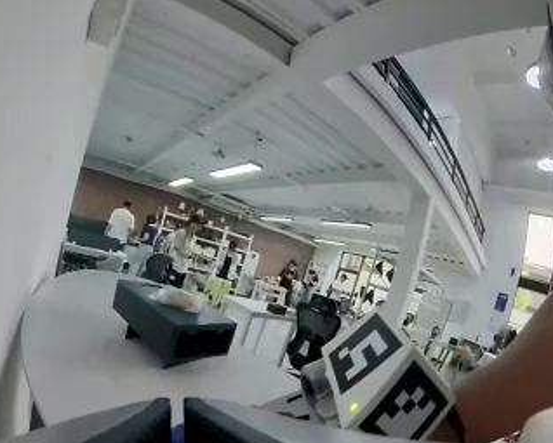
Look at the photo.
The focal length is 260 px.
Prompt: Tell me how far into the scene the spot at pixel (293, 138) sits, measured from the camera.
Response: 130.1 inches

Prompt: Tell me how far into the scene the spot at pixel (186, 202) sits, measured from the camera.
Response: 183.6 inches

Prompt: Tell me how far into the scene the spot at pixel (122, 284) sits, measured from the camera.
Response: 18.3 inches

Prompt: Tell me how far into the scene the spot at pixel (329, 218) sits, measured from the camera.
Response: 188.1 inches

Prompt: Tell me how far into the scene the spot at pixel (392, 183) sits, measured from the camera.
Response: 139.8 inches

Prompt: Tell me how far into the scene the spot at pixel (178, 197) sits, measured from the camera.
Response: 181.5 inches

